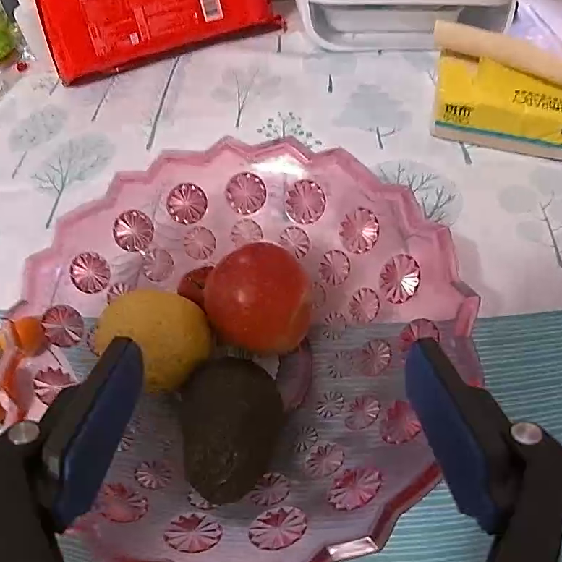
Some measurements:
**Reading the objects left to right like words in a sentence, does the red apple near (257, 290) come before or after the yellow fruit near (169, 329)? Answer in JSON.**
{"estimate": "after"}

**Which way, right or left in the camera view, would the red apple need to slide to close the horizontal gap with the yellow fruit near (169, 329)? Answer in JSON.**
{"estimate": "left"}

